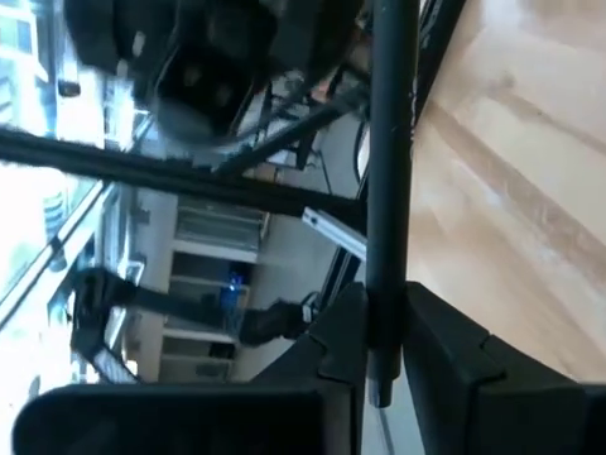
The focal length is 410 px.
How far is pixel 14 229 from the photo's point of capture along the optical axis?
3.446 m

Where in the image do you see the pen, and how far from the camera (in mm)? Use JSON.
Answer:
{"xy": [386, 164], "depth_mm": 93}

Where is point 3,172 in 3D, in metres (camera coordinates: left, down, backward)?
(2.316, -0.426, -3.357)

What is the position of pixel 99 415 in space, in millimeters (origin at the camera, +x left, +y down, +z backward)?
(18, 16, -37)

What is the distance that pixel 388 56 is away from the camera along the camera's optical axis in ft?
0.289

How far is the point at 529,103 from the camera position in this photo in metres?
0.305

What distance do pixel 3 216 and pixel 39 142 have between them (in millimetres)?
3482

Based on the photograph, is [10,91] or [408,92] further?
[10,91]

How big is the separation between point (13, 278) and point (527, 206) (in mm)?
3950

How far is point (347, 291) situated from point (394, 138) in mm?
37

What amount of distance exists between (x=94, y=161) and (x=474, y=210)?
0.438 metres

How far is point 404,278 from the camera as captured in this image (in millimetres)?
98

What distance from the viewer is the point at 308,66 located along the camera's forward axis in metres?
0.204

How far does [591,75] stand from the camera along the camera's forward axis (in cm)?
24.9

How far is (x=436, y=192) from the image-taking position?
16.99 inches

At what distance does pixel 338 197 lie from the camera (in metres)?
0.567

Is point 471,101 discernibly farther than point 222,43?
Yes
